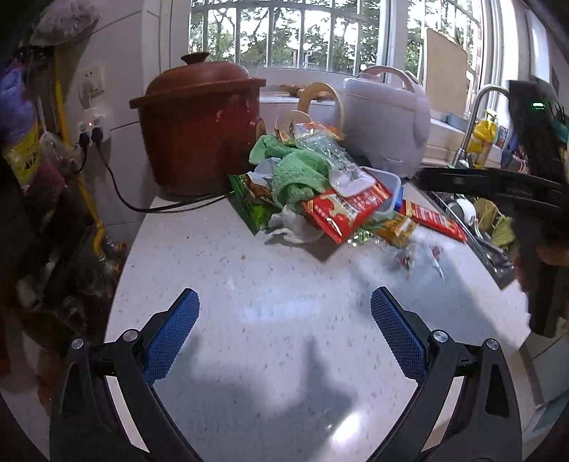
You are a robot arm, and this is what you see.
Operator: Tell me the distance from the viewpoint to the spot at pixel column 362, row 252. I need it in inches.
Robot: 10.4 inches
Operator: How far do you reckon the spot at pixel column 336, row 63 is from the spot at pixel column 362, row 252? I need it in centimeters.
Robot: 64.4 centimeters
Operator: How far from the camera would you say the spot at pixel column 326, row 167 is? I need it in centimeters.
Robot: 26.5 centimeters
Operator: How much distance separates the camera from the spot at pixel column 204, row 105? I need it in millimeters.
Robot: 239 millimeters
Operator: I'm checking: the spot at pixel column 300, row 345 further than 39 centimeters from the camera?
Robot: nope
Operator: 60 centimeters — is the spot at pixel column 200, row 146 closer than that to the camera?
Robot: yep
